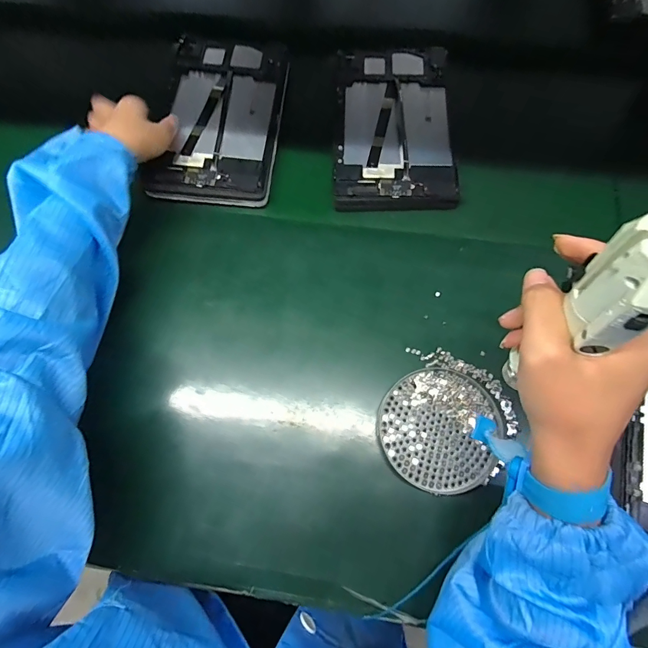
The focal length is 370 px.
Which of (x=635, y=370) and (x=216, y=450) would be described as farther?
(x=216, y=450)

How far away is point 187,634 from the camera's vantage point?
10.19 inches

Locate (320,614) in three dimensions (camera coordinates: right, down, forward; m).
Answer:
(-0.004, 0.303, 0.388)

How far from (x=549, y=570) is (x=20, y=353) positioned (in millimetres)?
386

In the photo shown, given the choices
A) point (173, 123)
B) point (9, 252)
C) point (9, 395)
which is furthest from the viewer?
point (173, 123)

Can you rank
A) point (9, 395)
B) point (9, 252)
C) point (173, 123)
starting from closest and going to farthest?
1. point (9, 395)
2. point (9, 252)
3. point (173, 123)

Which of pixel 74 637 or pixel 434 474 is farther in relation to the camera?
pixel 434 474

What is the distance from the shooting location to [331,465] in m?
0.375

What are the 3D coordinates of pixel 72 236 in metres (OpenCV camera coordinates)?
(-0.220, -0.076, 0.324)

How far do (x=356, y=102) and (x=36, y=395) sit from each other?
1.562ft

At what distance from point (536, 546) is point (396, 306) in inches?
9.93

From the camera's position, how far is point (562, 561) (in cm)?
21.8

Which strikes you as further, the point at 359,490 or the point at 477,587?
the point at 359,490

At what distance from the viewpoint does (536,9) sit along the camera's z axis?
768mm

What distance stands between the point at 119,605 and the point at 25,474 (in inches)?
4.19

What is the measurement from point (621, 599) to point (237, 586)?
0.295 meters

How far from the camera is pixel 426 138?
1.540 ft

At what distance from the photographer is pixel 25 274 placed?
0.296 meters

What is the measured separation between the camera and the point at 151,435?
1.241 feet

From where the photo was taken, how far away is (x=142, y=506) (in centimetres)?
35.8

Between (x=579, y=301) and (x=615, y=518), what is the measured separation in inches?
5.58

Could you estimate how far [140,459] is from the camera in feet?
1.211

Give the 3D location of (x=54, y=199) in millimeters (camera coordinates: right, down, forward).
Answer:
(-237, -110, 326)
